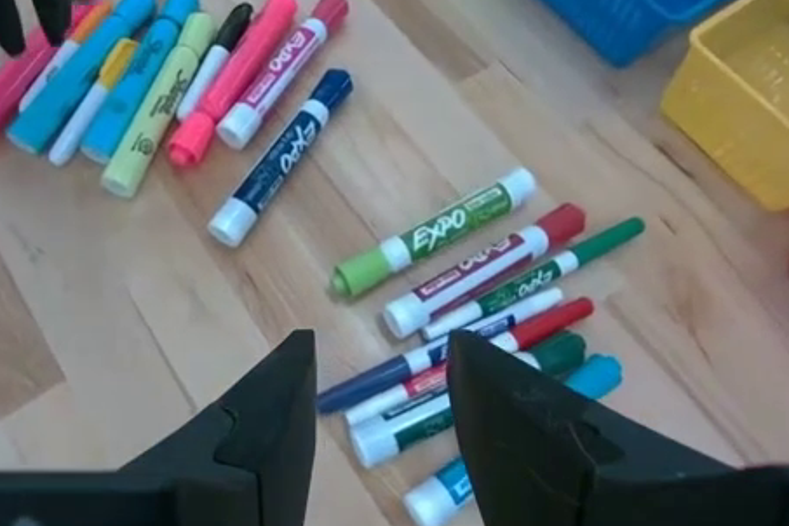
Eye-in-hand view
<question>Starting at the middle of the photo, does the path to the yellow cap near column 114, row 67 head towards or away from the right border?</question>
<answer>away from</answer>
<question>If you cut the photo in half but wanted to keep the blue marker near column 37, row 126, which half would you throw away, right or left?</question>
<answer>right</answer>
